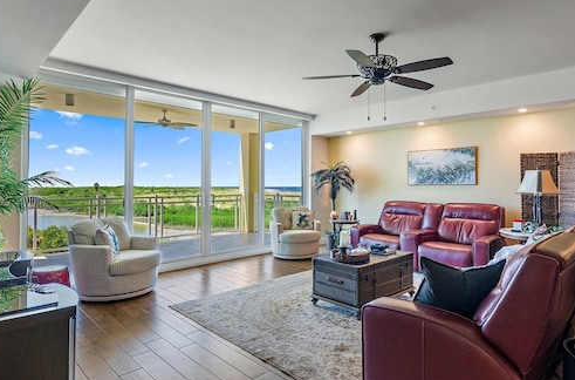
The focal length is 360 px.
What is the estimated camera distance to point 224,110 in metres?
6.30

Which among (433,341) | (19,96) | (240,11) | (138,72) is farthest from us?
(138,72)

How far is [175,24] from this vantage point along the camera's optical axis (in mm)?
3208

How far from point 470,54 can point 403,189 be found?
314 cm

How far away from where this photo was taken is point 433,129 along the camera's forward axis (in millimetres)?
5942

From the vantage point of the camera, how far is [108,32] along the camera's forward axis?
11.3 feet

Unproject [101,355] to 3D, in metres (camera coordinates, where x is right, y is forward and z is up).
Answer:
(-1.37, 2.86, -1.23)

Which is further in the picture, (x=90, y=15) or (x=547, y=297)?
(x=90, y=15)

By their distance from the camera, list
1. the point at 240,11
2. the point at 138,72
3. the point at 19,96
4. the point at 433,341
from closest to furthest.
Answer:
1. the point at 433,341
2. the point at 240,11
3. the point at 19,96
4. the point at 138,72

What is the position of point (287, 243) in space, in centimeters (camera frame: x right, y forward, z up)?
(2, 604, -88)

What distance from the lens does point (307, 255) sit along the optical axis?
6.13m

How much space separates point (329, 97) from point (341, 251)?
2938 mm

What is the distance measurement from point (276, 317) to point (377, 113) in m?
4.04

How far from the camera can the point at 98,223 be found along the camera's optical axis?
4404 mm

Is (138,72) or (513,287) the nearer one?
(513,287)

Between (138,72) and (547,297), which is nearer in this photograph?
(547,297)

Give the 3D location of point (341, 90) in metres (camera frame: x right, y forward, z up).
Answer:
(0.83, 5.30, 1.51)

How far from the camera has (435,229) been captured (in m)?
5.40

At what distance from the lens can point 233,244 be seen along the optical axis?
678 cm

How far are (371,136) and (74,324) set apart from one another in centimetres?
615

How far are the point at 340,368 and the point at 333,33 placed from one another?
2812 mm

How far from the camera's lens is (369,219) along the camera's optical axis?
23.1ft

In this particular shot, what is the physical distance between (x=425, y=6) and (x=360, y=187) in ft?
15.6
